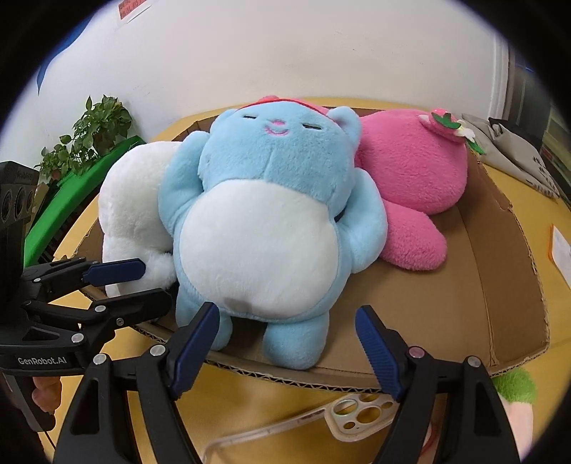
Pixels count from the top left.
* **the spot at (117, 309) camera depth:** 9.8 cm
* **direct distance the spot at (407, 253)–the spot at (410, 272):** 2.3 cm
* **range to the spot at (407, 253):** 17.5 cm
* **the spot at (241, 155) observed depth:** 12.1 cm
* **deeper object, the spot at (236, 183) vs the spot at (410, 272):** The spot at (410, 272)
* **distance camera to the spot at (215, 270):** 11.9 cm
